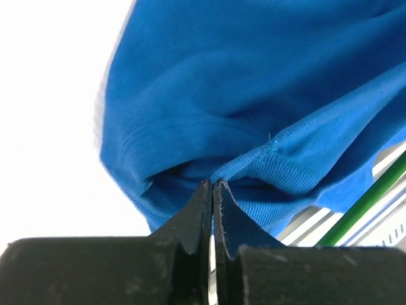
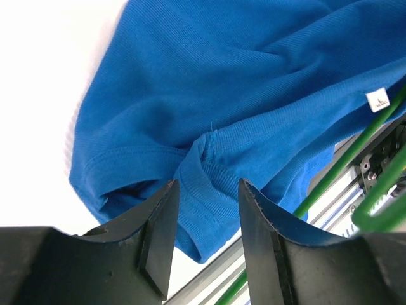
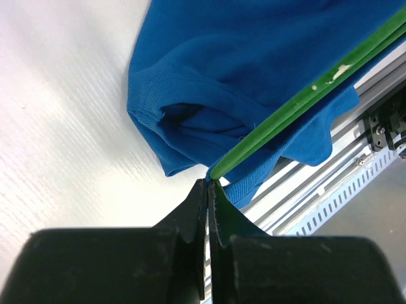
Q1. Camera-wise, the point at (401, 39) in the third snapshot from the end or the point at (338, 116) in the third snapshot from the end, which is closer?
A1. the point at (338, 116) in the third snapshot from the end

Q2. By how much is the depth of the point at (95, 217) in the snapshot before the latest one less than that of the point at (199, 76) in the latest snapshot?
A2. 3.8 cm

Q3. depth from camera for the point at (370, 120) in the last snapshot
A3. ~35.0 cm

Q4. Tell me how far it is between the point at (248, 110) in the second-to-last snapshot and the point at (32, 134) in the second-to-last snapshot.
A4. ~15.7 cm

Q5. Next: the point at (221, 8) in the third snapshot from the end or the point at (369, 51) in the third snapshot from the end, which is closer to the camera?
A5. the point at (221, 8) in the third snapshot from the end

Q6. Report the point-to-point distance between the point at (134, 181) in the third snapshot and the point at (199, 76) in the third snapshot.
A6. ~11.4 cm

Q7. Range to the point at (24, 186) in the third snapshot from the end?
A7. ~17.0 cm

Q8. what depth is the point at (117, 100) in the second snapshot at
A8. ~17.6 cm

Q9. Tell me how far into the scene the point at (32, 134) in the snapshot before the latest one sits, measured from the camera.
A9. ~16.8 cm

